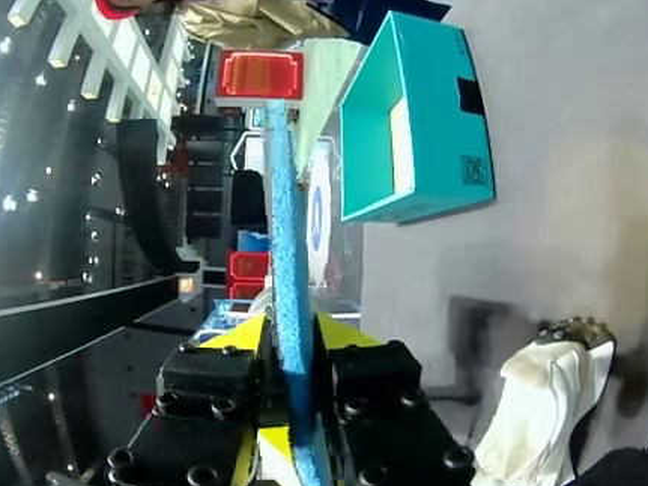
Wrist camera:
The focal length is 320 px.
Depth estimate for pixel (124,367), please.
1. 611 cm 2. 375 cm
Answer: 1.
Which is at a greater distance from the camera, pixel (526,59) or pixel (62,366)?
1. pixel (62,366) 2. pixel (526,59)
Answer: 1.
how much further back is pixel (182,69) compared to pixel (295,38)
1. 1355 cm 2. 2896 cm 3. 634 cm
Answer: 3.
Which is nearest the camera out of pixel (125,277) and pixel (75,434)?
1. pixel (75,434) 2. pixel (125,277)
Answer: 1.
